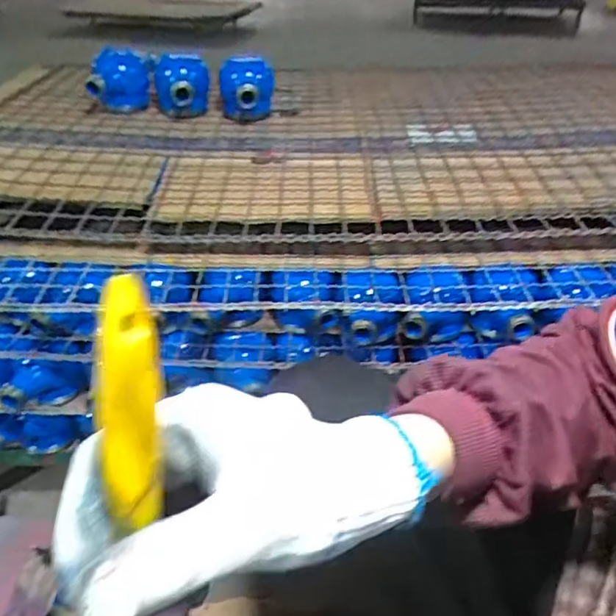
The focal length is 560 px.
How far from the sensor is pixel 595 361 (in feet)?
1.087

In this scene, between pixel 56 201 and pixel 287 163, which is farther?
pixel 287 163

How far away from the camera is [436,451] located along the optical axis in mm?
248

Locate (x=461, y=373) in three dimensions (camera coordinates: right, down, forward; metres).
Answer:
(0.082, 0.035, 0.300)

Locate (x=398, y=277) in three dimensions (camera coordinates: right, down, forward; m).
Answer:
(0.116, -0.039, 0.721)

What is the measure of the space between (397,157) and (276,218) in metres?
0.235

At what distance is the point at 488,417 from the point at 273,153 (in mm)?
603

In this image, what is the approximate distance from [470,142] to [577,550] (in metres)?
0.604

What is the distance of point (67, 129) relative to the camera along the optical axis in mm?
825

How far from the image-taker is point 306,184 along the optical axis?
2.308ft

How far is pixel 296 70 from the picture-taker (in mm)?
1235

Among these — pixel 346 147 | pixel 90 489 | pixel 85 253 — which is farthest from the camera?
pixel 346 147

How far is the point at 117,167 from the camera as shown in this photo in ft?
2.382

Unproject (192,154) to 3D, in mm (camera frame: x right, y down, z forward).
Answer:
(-156, -208, 762)

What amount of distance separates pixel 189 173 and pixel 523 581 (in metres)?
0.574

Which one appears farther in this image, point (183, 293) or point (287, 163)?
point (287, 163)

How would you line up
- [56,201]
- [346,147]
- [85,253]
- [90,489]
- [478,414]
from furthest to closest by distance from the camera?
1. [346,147]
2. [85,253]
3. [56,201]
4. [478,414]
5. [90,489]

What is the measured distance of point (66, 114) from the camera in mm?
867

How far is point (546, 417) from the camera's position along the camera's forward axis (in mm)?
297

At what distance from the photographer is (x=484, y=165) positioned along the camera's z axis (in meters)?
0.762

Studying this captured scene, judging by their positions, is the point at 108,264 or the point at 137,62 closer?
the point at 108,264

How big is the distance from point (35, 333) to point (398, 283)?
475 millimetres

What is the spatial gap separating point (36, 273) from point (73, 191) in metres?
0.120
